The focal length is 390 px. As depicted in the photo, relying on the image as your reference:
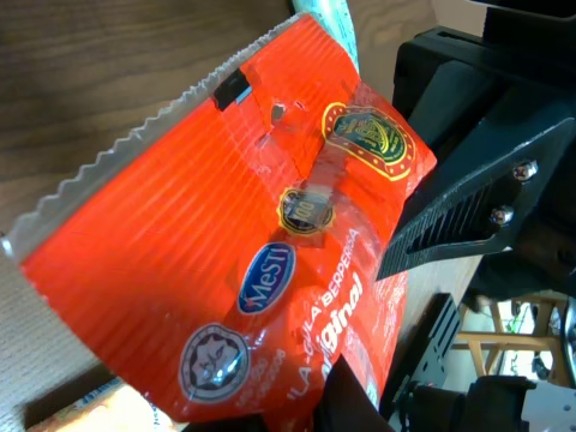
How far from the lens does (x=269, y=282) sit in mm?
71

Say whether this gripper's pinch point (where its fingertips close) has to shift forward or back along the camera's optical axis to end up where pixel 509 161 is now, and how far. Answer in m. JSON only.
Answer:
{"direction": "forward", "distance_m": 0.025}

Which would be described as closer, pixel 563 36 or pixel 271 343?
pixel 271 343

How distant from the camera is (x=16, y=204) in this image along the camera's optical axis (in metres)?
0.240

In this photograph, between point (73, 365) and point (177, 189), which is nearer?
point (177, 189)

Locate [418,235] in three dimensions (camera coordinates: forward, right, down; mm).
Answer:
(125, 41, 6)

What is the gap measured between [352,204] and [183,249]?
0.040 metres

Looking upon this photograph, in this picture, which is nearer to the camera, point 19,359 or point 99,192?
point 99,192

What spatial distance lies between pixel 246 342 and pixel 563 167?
141mm

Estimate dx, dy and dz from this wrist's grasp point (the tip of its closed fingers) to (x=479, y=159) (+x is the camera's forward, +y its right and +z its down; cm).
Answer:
(2.4, 6.0, -5.1)

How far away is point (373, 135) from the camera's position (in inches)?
3.97

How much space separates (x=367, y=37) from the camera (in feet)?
1.878

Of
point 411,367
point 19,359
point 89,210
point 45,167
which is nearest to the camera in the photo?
point 89,210

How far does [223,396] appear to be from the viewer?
2.43 inches

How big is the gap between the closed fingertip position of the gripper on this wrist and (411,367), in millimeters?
485

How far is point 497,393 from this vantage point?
1.323ft

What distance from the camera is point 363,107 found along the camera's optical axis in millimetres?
105

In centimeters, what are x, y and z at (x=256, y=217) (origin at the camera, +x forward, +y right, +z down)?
(7.7, -0.6, 0.0)

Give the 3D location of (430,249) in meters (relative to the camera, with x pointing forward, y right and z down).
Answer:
(0.134, 0.049, 0.011)

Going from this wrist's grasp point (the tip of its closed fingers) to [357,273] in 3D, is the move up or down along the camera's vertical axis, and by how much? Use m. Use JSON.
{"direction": "up", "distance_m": 0.022}

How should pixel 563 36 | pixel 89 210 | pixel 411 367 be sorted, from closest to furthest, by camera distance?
1. pixel 89 210
2. pixel 563 36
3. pixel 411 367

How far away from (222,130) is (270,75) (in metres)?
0.023

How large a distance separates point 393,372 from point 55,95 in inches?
19.01

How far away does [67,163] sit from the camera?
26.4 cm

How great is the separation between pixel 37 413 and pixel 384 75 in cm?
57.7

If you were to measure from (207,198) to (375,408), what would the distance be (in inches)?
1.78

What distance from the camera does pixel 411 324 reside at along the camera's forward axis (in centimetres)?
56.2
